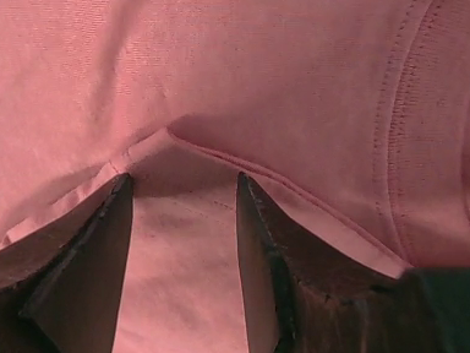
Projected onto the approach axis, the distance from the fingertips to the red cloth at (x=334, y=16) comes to 2.8 centimeters.
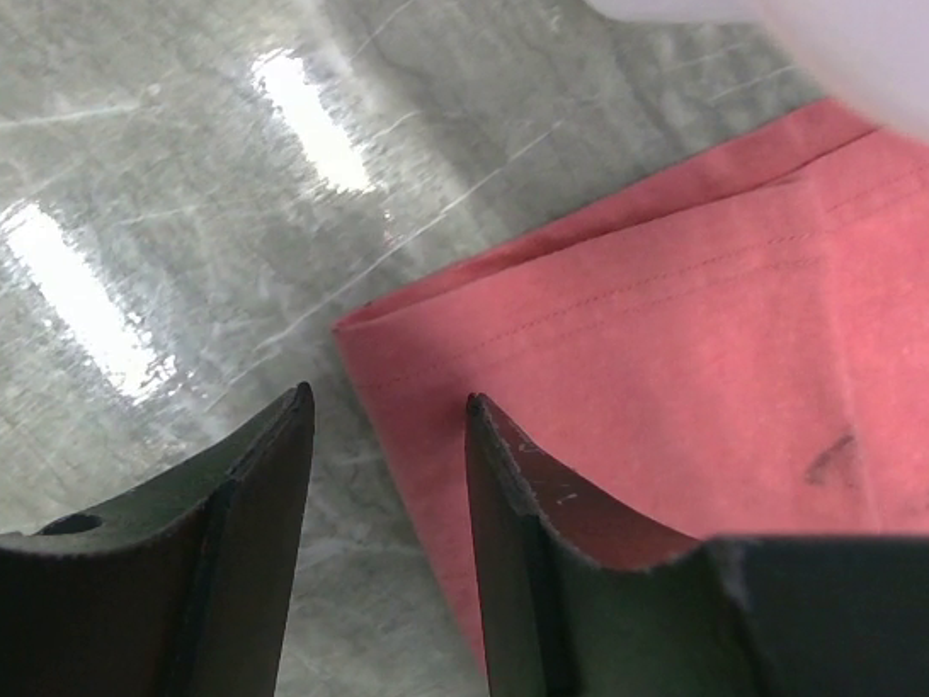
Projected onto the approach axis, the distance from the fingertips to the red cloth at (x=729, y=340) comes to 2.7 centimeters.
